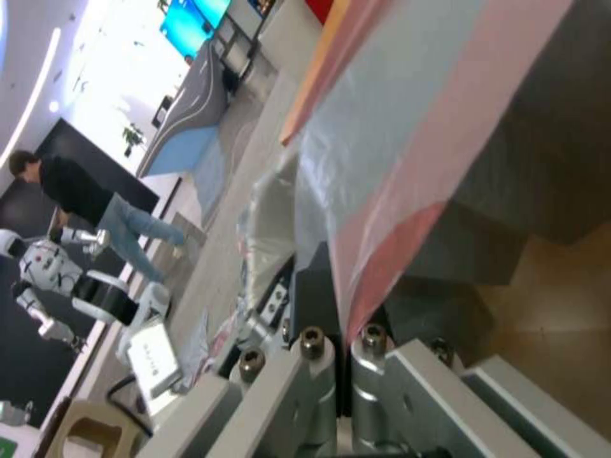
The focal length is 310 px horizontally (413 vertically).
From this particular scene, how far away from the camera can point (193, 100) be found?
14.251 ft

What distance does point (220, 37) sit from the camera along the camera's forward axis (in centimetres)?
495.7

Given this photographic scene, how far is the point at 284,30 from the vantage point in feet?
3.448

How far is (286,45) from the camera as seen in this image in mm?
1079
